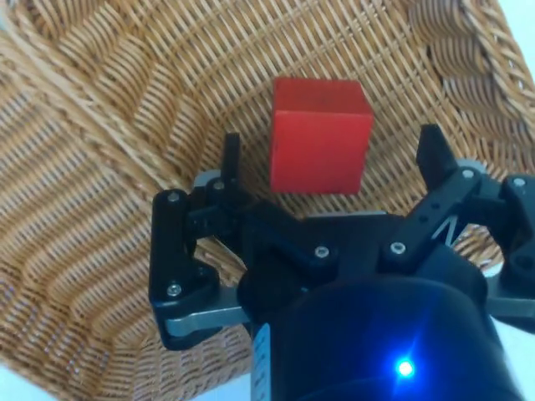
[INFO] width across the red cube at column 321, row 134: 2.0in
